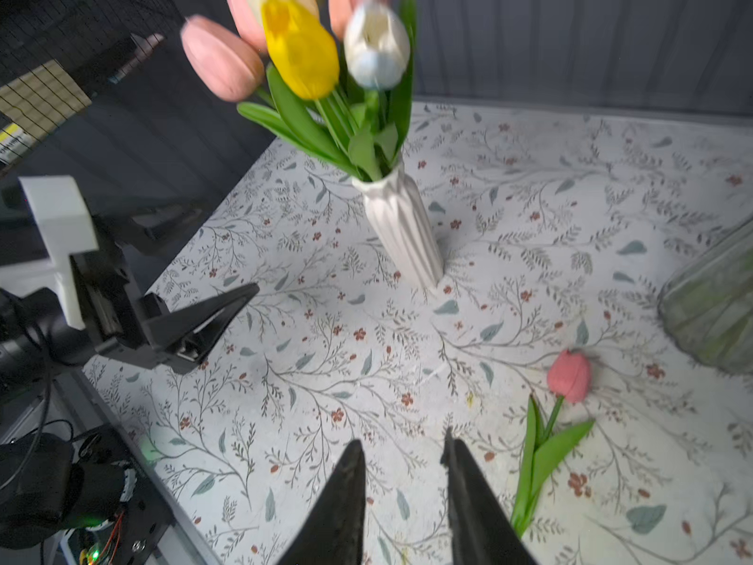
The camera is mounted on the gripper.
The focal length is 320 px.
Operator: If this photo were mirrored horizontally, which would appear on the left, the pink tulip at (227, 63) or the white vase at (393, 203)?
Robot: The white vase
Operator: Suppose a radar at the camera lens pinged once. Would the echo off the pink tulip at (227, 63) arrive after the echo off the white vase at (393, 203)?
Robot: No
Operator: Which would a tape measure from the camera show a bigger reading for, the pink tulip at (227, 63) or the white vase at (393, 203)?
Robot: The white vase
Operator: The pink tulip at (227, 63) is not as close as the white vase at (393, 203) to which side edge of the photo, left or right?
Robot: Right
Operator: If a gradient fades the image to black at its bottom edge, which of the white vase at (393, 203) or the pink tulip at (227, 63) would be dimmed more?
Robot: The white vase
